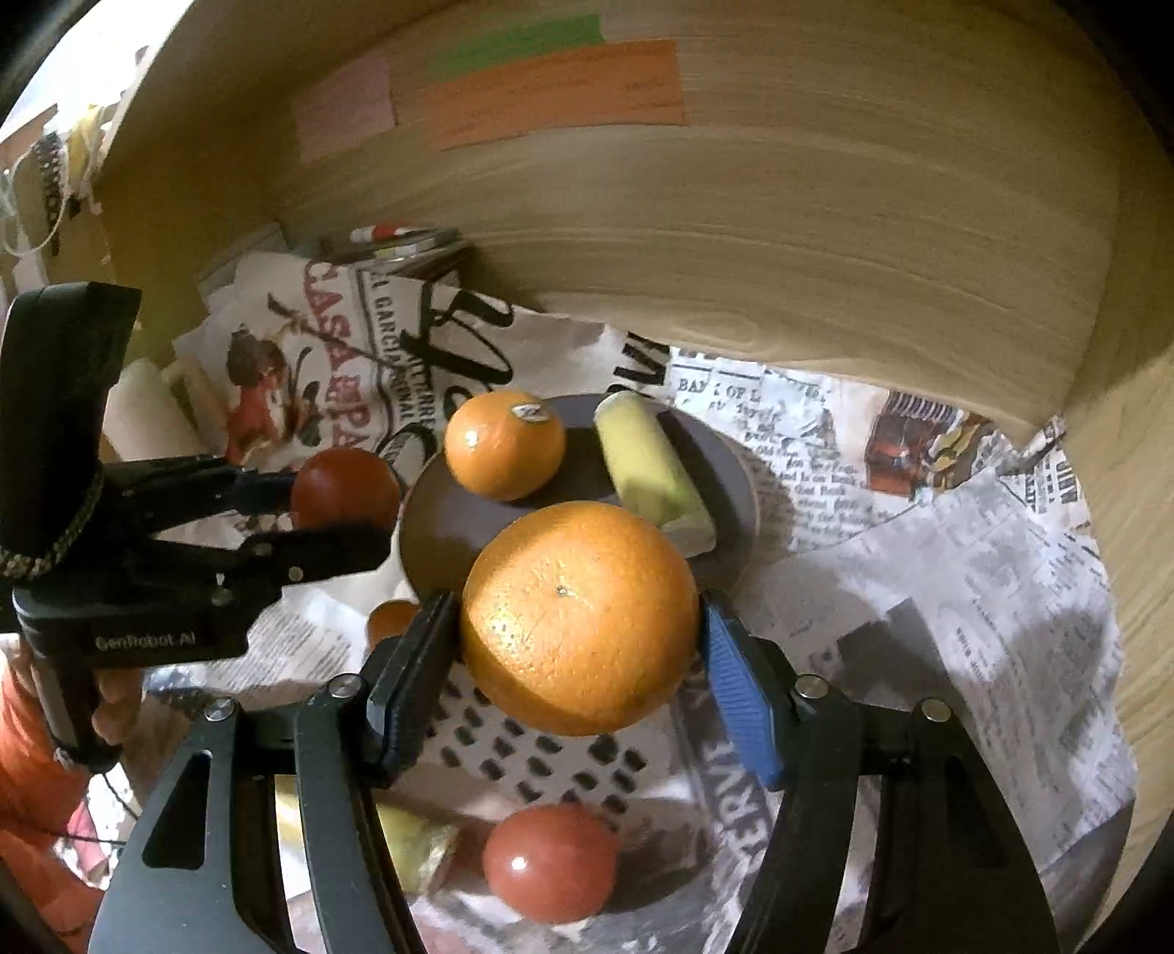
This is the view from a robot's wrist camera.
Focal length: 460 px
### Ignore everything else; how wide is the round fruit @ column 580, row 601?
about 5.7 cm

### Give me the range from the camera to the round fruit @ column 580, row 601.
about 9.7 cm

